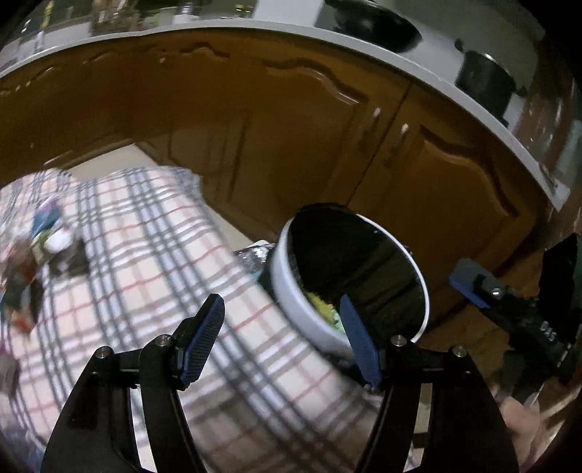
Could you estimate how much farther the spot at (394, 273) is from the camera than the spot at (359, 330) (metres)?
0.210 m
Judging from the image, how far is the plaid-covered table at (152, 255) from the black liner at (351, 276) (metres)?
0.288 m
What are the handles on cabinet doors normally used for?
They are used for pulling the doors open and pushing them closed.
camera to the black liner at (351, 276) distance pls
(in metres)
0.348 m
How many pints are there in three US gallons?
There are 24 US pints in three US gallons.
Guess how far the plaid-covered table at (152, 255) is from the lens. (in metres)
0.197 m
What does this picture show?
A kitchen scene with black gripper parts in the foreground, a table with a checked cover on the left, a round bin with a black lining, and brown wooden cabinets under a pale countertop.
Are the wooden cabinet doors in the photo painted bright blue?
No, the cabinet doors are brown.
